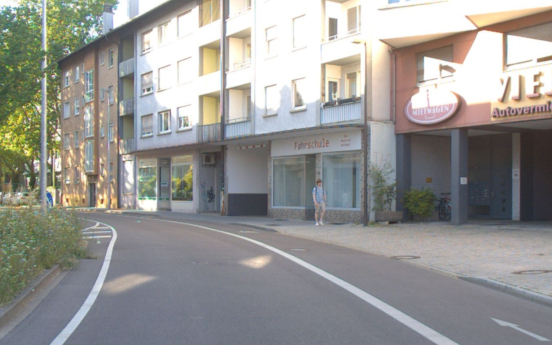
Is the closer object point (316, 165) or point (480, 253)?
point (480, 253)

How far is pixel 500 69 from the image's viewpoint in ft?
81.9

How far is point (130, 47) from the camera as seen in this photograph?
54.1 meters

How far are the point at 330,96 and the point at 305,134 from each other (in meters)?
2.13

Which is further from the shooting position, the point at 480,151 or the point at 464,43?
the point at 480,151

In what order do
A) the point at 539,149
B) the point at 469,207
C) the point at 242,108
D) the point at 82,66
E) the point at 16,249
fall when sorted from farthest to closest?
the point at 82,66 > the point at 242,108 > the point at 469,207 > the point at 539,149 > the point at 16,249

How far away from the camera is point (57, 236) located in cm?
1431

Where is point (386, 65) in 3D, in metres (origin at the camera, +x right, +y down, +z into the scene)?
(4.66, -4.27, 29.66)

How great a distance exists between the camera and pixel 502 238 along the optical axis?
2073cm

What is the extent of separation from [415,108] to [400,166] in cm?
248

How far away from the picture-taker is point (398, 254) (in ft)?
60.0

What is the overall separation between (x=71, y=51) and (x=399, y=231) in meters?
47.5

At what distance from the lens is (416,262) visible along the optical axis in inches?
655

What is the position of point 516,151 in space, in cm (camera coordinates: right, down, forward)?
(983, -81, 2869)

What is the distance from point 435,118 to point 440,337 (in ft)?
64.8

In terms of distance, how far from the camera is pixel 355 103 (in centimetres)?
2977

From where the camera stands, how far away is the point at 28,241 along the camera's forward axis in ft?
40.6

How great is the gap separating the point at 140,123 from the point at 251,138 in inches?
568

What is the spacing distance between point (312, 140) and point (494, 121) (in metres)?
9.40

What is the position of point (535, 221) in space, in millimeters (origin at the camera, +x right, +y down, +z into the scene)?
(9965, 1777, 26794)

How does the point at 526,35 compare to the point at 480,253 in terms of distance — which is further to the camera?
the point at 526,35

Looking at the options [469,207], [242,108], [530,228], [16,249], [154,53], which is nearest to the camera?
[16,249]

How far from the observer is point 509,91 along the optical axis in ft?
80.8
